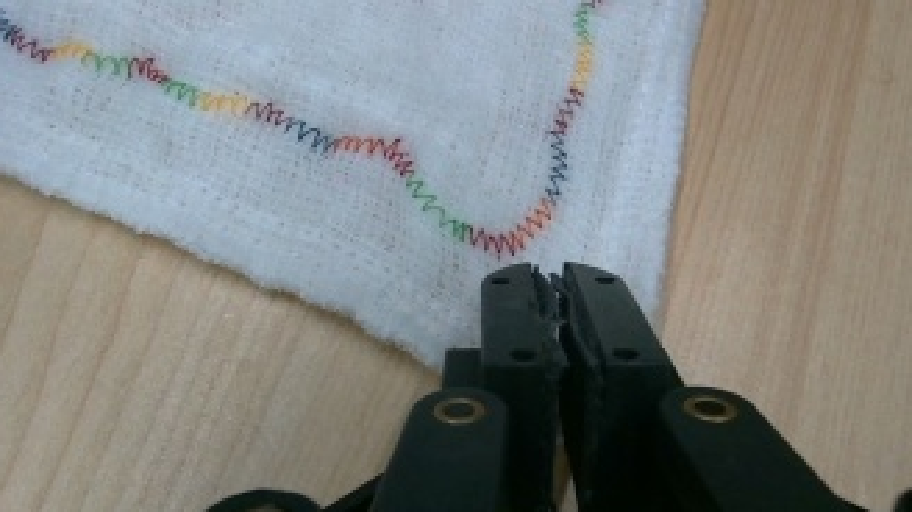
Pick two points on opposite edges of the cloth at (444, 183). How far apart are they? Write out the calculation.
Actual size ≈ 13.0 cm
Edge pixels: (29, 183), (674, 183)
Size in pixels = 674 - 29 = 645 px
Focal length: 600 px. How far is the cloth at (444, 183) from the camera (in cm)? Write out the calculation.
Distance = focal length · actual size / size in pixels = 600 · 13.0 / 645 = 12.1 cm
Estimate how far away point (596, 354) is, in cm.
8.4
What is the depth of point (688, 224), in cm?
12.3
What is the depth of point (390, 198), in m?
0.121
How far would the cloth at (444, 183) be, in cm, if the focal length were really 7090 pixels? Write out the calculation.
Distance = focal length · actual size / size in pixels = 7090 · 13.0 / 645 = 142.9 cm
